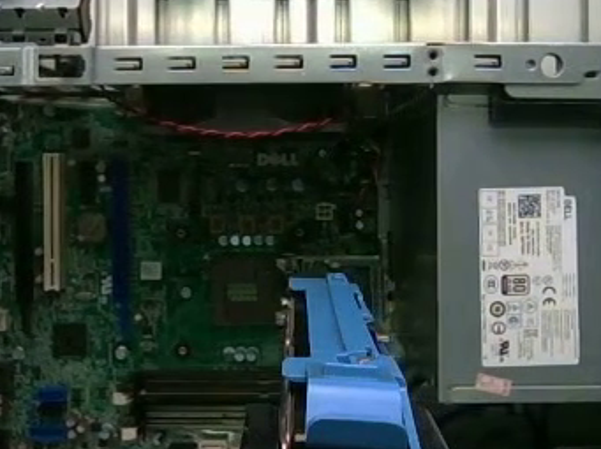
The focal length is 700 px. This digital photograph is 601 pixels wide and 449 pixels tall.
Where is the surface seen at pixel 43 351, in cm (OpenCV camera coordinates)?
(-16.3, 8.0, 44.6)

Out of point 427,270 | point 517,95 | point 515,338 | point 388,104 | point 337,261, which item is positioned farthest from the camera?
point 337,261

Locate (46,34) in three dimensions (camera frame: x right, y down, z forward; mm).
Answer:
(-121, -91, 324)

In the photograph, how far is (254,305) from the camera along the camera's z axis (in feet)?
1.46

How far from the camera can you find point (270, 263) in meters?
0.44

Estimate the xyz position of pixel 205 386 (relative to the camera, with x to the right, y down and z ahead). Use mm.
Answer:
(-60, 101, 447)

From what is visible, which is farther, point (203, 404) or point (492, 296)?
point (203, 404)

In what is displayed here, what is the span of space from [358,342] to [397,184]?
0.25 m

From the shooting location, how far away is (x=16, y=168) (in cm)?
43.0

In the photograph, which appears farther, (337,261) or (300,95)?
(337,261)

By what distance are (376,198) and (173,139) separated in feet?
0.44

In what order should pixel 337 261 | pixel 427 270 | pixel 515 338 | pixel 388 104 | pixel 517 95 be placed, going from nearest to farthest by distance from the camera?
pixel 517 95 → pixel 515 338 → pixel 427 270 → pixel 388 104 → pixel 337 261

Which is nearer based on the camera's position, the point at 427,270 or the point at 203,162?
the point at 427,270

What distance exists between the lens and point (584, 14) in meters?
0.45

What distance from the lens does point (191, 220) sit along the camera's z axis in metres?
0.44

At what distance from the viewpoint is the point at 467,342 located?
30.7 cm

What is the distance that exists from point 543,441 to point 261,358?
18.9cm

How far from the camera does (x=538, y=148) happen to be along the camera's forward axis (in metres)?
0.30

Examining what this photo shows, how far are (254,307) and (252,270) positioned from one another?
2.3 centimetres

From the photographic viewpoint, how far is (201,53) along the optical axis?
0.28 m

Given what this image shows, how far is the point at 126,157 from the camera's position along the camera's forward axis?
437mm

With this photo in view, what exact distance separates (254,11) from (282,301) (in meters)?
0.19
